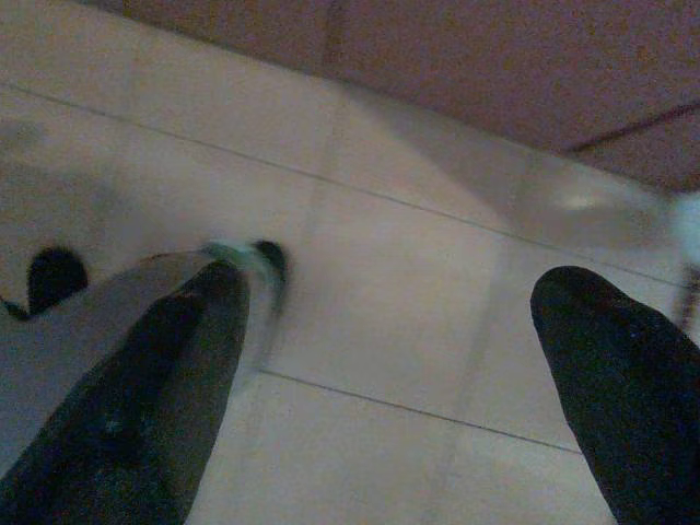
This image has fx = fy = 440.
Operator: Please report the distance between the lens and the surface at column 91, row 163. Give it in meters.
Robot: About 0.600 meters.
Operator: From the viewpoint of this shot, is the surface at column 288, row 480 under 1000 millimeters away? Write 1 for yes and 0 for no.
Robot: 1
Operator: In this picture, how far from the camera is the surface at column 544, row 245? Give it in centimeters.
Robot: About 64.6 centimeters.
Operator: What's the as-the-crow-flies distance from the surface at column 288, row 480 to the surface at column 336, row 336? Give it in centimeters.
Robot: About 22.2 centimeters.
